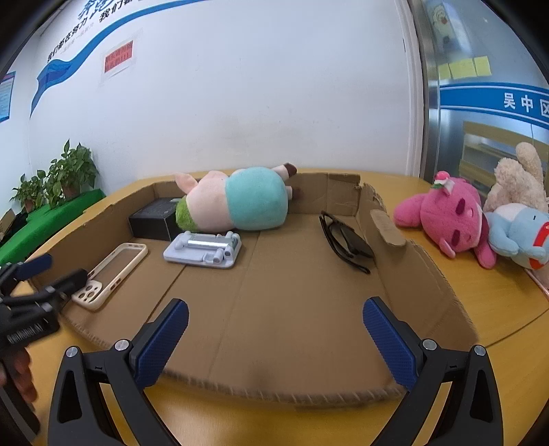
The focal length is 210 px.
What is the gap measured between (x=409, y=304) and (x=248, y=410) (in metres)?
0.17

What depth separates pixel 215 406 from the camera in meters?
0.12

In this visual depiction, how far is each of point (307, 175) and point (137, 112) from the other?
0.94 m

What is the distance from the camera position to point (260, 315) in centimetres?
19.8

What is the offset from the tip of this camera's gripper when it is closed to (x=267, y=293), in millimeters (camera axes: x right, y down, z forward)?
(-9, 24, 96)

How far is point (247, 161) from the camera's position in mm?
820

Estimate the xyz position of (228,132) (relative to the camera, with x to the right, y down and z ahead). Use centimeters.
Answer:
(-18.7, -42.6, 76.5)

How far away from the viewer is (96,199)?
35.55 inches

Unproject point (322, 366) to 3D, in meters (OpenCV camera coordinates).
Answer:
(0.039, 0.105, 0.147)

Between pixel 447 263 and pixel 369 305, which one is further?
pixel 447 263

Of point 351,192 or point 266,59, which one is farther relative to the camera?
point 266,59

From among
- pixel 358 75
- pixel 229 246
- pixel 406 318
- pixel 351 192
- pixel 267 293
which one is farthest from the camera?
pixel 358 75

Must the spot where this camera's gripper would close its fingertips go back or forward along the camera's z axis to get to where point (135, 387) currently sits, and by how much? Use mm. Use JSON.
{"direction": "back", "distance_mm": 86}

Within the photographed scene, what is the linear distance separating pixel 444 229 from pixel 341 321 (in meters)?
0.23

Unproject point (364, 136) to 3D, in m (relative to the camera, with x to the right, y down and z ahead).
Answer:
(0.361, -0.405, 0.718)

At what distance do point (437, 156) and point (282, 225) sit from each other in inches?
32.42

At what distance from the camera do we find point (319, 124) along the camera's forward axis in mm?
717

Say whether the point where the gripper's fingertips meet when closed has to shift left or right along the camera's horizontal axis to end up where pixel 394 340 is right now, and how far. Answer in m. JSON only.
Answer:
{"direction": "right", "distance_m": 0.051}

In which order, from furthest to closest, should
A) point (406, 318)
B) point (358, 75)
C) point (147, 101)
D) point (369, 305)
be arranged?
1. point (147, 101)
2. point (358, 75)
3. point (406, 318)
4. point (369, 305)

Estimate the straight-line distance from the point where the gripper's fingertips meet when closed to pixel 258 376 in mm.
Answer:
76

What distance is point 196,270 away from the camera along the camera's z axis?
26.1 cm

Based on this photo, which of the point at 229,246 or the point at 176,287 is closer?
the point at 176,287

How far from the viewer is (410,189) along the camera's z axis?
1.913 feet

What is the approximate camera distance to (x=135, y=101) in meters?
0.68

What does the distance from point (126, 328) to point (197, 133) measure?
82.1 cm

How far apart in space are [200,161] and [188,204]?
637 mm

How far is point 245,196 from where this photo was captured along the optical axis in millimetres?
291
